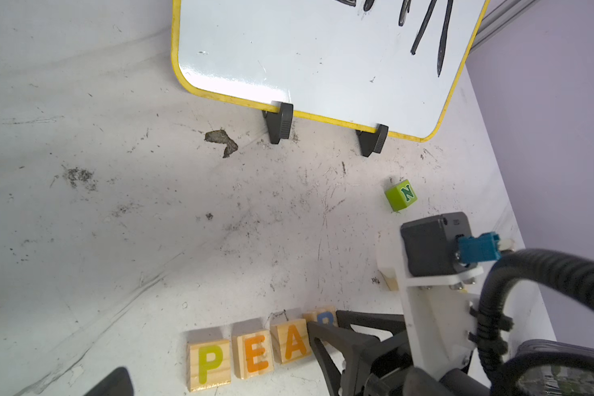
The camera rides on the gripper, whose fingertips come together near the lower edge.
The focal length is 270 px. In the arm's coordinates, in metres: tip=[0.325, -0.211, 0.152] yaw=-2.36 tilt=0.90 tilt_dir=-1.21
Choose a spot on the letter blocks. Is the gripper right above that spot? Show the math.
Letter blocks: pixel (254, 355)
Spot straight below the gripper: (195, 356)
Gap right in the picture ≈ 0.046 m
Gap up in the picture ≈ -0.002 m
Picture right, in the arm's axes = (cos(yaw), sin(yaw)) = (cos(-2.36), sin(-2.36)) = (-0.710, -0.704)
Picture up, in the arm's axes = (-sin(yaw), cos(yaw)) = (0.704, -0.710)
Move = gap right × picture right + gap up × picture up = 0.046 × (-0.710, -0.704) + (-0.002) × (0.704, -0.710) = (-0.034, -0.031) m
Goal = tip + move = (0.325, -0.211) + (-0.034, -0.031) = (0.291, -0.242) m
Distance to move = √((-0.034)² + (-0.031)²) = 0.046 m
Lined up (within 0.02 m)? 0.046 ≥ 0.02, so no
